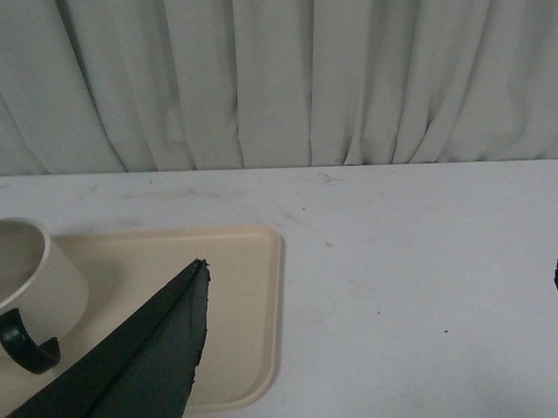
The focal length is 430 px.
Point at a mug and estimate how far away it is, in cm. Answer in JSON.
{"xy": [36, 289], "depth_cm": 33.0}
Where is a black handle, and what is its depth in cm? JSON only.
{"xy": [36, 358], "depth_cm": 31.3}
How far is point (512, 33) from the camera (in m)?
0.530
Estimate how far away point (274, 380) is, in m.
0.355
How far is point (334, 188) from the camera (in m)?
0.604
